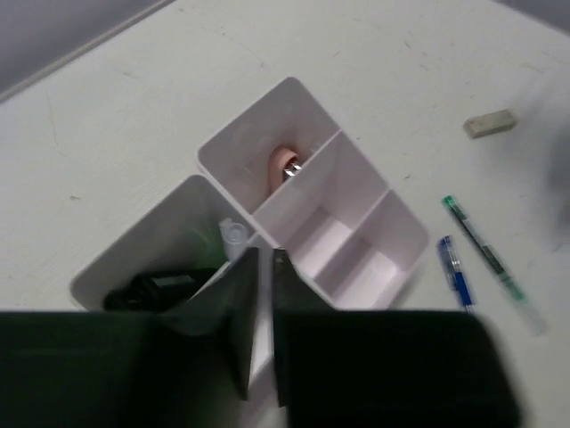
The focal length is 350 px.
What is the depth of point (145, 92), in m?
0.410
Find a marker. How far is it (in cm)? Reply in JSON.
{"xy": [490, 256], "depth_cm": 32.3}
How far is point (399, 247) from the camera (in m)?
0.295
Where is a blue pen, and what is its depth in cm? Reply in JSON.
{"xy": [450, 260], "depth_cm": 31.8}
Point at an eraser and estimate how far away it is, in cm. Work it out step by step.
Position in the image: (501, 120)
Edges: (465, 129), (514, 118)
Size in the image = sqrt((514 - 465)**2 + (129 - 118)**2) = 50 px
Real size ~ 5.7 cm
Distance from the camera = focal length * real size / size in the image = 350 * 5.7 / 50 = 39.9 cm
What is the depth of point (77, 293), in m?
0.178
